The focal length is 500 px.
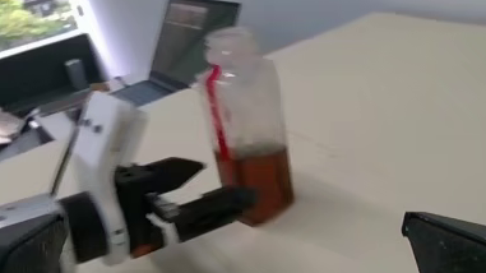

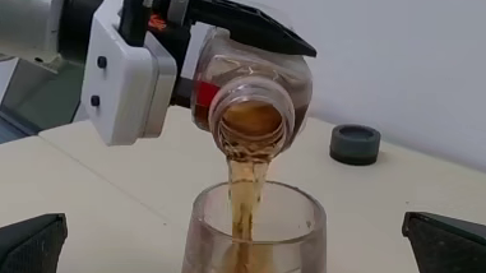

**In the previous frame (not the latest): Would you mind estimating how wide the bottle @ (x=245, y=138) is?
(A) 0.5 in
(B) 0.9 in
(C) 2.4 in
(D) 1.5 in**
(C) 2.4 in

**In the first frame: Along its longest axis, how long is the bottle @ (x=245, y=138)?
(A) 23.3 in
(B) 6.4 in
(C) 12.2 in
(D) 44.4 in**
(B) 6.4 in

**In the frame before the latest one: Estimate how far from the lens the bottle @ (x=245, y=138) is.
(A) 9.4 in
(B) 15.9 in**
(B) 15.9 in

